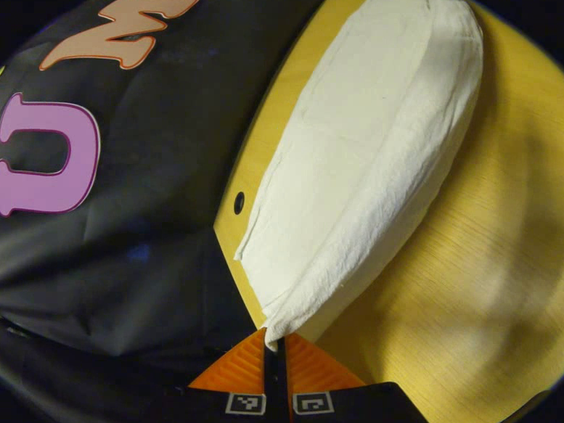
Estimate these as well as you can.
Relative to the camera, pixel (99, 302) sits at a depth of 17.0 inches.
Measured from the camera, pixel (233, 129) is 21.3 inches away.
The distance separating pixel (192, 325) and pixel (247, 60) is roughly 33.3 inches.
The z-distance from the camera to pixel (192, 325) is 23.0 inches.
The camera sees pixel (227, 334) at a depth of 25.5 inches.
